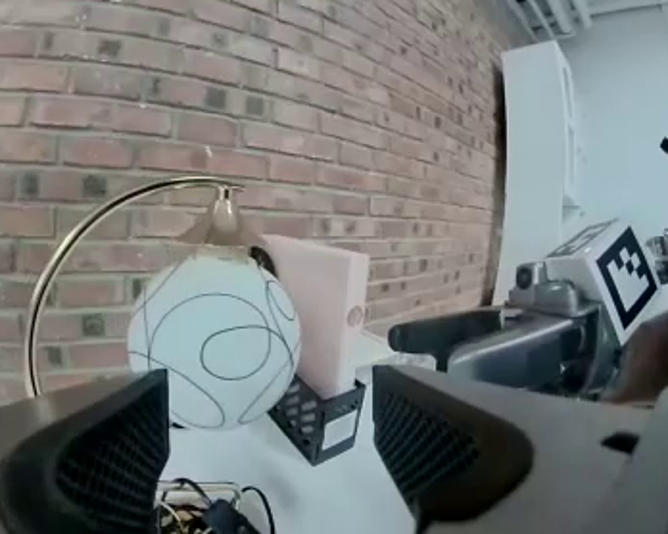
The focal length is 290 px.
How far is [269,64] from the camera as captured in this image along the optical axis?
1.579 feet

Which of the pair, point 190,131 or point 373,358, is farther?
point 373,358

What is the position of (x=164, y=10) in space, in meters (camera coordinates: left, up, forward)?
(0.272, 0.444, 0.327)

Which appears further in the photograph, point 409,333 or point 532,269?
point 409,333

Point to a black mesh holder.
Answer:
(317,417)

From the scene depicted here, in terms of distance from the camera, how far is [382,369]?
9.6 centimetres

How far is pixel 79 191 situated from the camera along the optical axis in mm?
323

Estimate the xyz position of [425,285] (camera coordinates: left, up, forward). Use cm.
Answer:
(-30.6, -6.3, 98.9)

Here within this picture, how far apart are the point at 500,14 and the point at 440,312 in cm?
163.1

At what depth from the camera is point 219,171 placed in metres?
0.470

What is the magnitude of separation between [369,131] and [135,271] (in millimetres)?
617

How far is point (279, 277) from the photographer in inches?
18.88

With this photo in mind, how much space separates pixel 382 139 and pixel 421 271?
1.452 feet

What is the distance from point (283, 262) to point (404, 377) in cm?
40.3

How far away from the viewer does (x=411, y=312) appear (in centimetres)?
96.8

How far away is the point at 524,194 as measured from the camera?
1143 mm

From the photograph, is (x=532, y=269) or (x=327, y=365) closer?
(x=532, y=269)

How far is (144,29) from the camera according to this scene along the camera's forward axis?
0.318 metres
